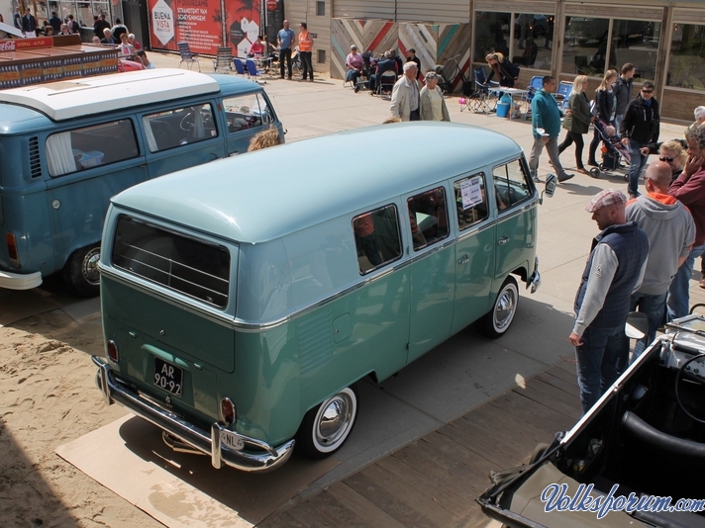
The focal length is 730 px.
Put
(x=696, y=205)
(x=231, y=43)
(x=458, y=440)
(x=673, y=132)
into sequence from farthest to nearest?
(x=231, y=43) > (x=673, y=132) > (x=696, y=205) > (x=458, y=440)

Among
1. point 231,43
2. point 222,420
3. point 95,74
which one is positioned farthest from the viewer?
point 231,43

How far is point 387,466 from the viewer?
5292 millimetres

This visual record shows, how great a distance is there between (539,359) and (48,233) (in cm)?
503

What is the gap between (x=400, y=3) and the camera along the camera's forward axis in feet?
71.4

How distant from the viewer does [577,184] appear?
1244 cm

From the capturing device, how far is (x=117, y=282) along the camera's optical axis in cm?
517

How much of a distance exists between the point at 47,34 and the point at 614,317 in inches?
998

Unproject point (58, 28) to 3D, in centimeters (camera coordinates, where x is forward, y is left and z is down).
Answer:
(2866, 1153, -927)

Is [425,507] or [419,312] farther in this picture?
[419,312]

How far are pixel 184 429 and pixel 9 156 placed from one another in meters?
3.79

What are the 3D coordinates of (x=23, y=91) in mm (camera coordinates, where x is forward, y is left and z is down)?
(7877, 3553, -1865)

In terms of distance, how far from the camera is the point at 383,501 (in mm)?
4937

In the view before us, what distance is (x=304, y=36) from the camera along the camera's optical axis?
22.8 metres

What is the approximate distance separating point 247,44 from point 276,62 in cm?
147

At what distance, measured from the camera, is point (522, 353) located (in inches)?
274

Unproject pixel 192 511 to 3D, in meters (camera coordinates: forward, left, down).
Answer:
(4.85, 1.06, 1.65)

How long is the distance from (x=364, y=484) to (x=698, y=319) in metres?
2.66

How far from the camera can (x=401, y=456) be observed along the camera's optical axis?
541cm

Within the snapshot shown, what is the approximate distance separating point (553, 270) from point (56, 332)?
568 centimetres

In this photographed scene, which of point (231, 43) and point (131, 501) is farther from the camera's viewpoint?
point (231, 43)

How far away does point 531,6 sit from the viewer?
1850 centimetres

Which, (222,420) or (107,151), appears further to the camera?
(107,151)
